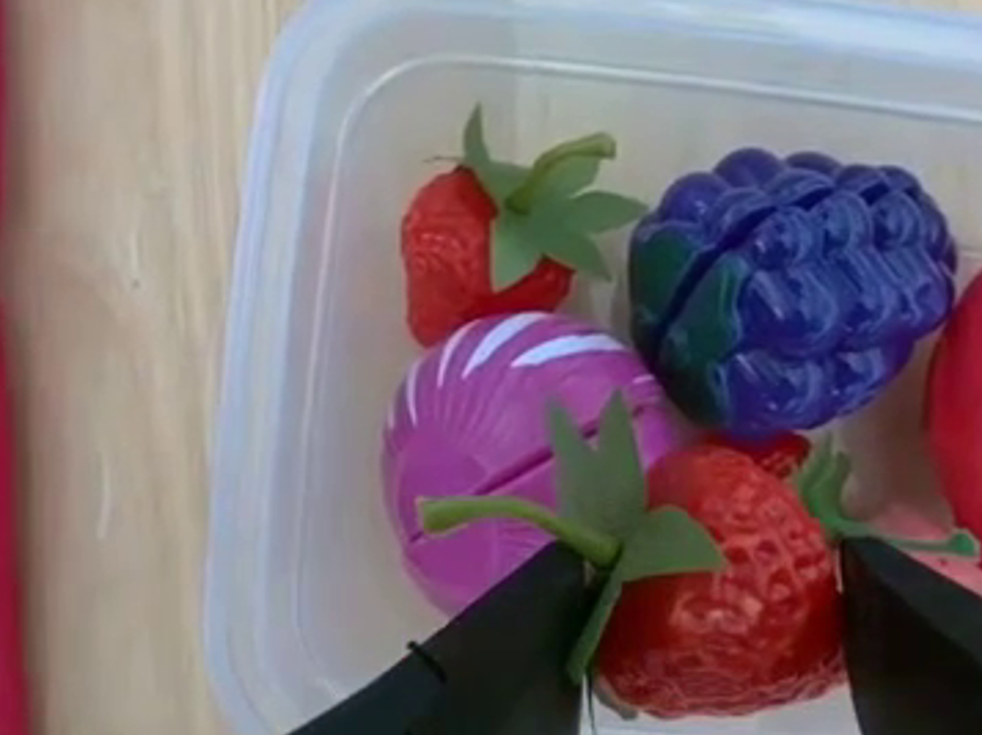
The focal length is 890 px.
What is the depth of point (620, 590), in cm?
9.3
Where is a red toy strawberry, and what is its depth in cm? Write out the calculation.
Pixel: (705, 538)
Edges: (609, 699), (659, 462)
Apparent size = sqrt((659 - 609)^2 + (699 - 462)^2) = 242 px
Real size ≈ 2.7 cm
Depth = focal length * real size / apparent size = 890 * 2.7 / 242 = 9.9 cm
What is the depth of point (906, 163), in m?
0.187
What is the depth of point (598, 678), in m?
0.098
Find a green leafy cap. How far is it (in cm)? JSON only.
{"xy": [557, 213], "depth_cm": 14.9}
